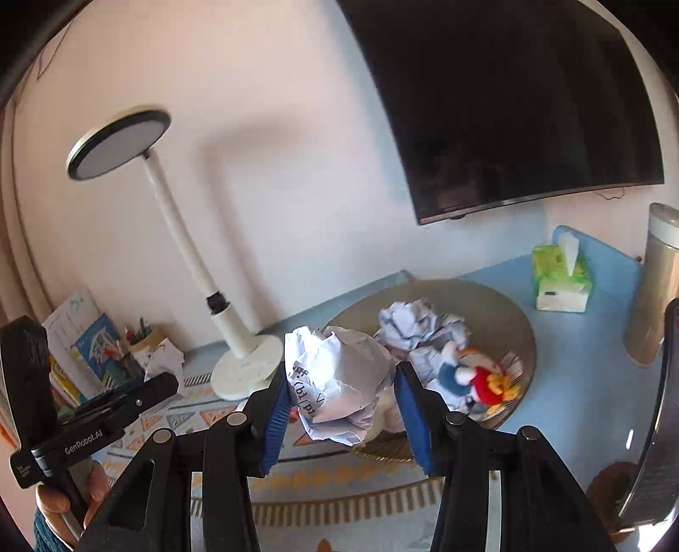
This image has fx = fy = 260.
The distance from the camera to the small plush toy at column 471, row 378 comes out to 188 mm.
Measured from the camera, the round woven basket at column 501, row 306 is 282 mm away.
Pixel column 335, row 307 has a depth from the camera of 505 mm.
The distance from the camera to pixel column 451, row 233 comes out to 456 mm.
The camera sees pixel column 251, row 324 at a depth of 534 mm.
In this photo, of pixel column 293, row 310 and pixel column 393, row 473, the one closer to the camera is pixel column 393, row 473.
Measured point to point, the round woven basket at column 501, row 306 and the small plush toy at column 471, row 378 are 143 mm apart.
